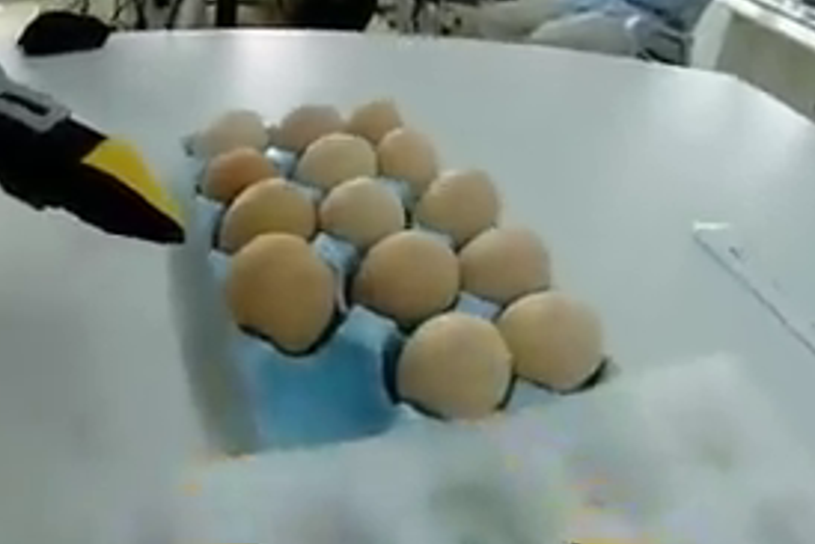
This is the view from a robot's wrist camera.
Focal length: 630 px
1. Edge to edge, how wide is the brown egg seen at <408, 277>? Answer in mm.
Approximately 40 mm.
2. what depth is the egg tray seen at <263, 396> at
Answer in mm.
Approximately 208 mm.
